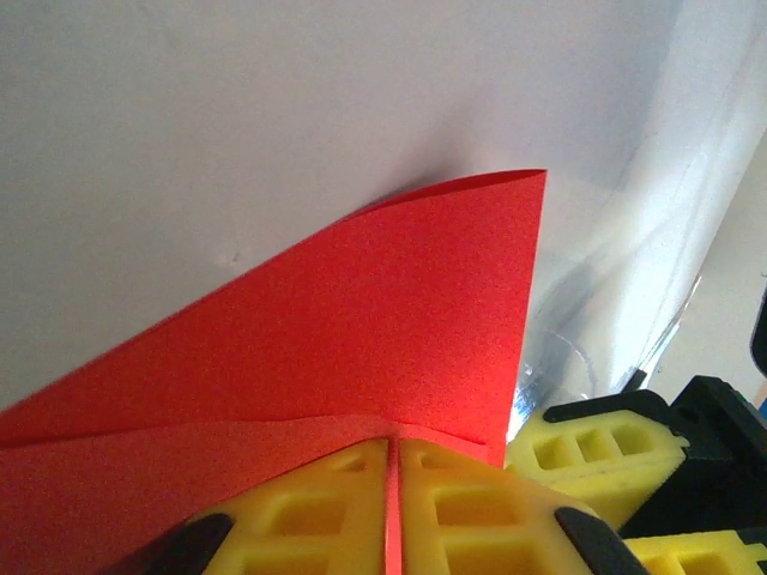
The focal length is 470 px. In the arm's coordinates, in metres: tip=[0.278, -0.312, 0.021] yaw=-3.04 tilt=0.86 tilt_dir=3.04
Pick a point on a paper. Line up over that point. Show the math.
Paper: pixel (385, 322)
Spot straight below the gripper: (372, 447)
Error right in the image ≈ 0.000 m
Error up in the image ≈ 0.034 m
Image right, in the arm's axes = (cos(yaw), sin(yaw)) = (cos(-3.04), sin(-3.04)) = (-0.995, -0.101)
Image up, in the arm's axes = (-sin(yaw), cos(yaw)) = (0.101, -0.995)
Move = error right × image right + error up × image up = 0.000 × (-0.995, -0.101) + 0.034 × (0.101, -0.995) = (0.003, -0.034) m
Target = tip + move = (0.278, -0.312) + (0.003, -0.034) = (0.281, -0.346) m
Length of the move = √(0.003² + (-0.034)²) = 0.034 m
Lined up already (within 0.02 m)? 0.034 ≥ 0.02, so no
